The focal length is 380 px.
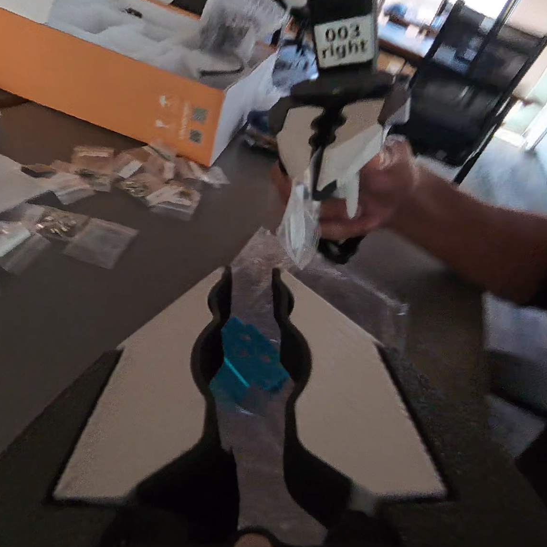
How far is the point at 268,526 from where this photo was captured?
0.20 m

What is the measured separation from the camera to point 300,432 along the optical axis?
0.234 feet

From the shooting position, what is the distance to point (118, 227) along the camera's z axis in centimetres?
34.7

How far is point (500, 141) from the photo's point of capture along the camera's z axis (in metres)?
4.86

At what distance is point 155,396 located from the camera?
7.7cm

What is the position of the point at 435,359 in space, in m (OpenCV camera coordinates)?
(0.143, 0.081, 0.346)

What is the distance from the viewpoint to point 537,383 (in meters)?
0.49

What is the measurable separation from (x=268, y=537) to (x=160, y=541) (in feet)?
0.05

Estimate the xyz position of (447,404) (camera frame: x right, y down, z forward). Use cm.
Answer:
(3.6, 2.8, 7.9)

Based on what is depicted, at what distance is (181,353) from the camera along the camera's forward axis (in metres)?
0.09

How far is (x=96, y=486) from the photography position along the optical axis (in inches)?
2.34

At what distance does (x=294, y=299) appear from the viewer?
11.5 cm

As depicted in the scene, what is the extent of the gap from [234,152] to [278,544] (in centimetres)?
53.2

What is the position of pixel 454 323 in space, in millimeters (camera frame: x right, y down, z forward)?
(182, 55, 397)
